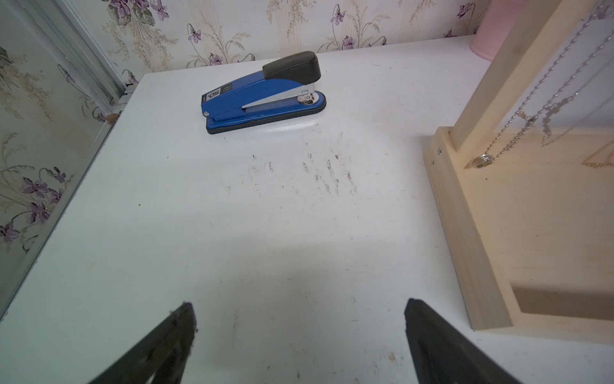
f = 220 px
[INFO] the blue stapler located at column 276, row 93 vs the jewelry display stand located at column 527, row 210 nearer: The jewelry display stand
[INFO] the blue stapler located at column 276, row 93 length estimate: 135 mm
